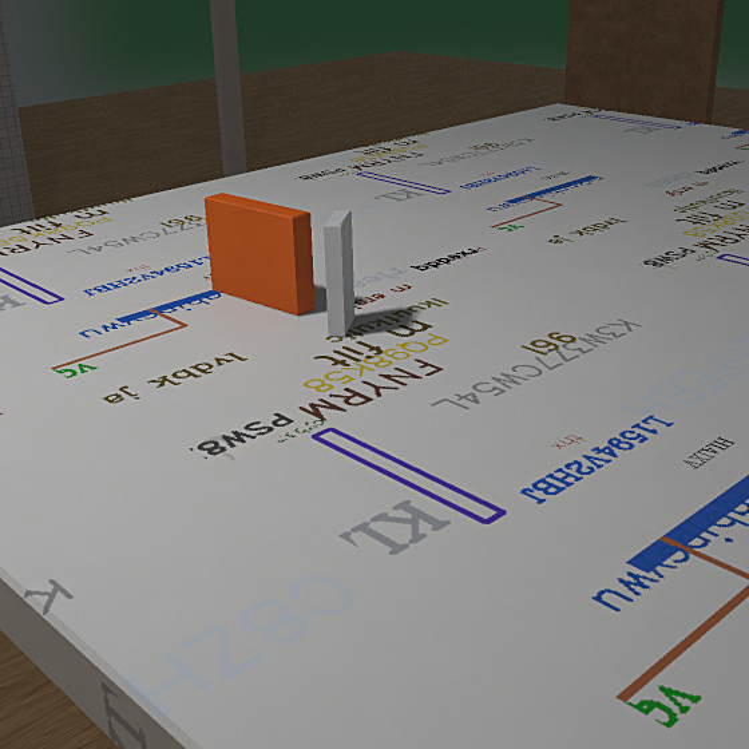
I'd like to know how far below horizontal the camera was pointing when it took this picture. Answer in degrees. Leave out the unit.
24
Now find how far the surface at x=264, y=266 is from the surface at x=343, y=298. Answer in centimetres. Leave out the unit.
6.1
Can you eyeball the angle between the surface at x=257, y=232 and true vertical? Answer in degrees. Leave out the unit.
0
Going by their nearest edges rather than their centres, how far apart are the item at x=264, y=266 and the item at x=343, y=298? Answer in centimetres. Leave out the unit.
1.8
